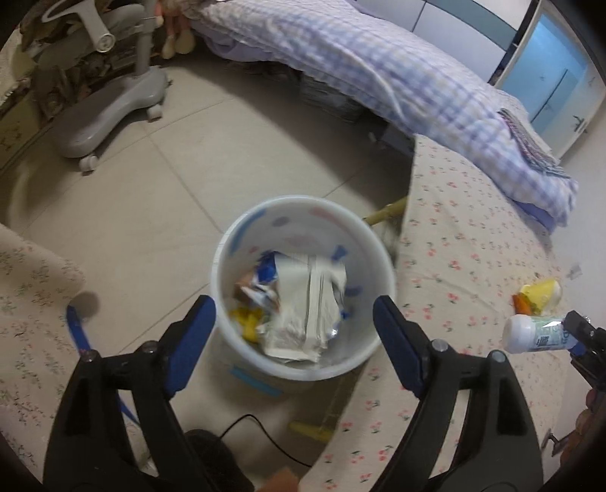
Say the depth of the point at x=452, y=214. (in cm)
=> Roughly 28.2 centimetres.
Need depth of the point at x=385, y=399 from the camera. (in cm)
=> I'd say 16.6 centimetres.
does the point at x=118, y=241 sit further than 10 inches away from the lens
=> yes
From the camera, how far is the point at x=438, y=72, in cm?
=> The point at x=438, y=72 sits about 37.9 centimetres away.
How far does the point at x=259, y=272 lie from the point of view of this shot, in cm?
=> Estimated at 31.1 centimetres.
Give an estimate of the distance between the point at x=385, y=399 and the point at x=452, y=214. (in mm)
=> Estimated: 261 millimetres.
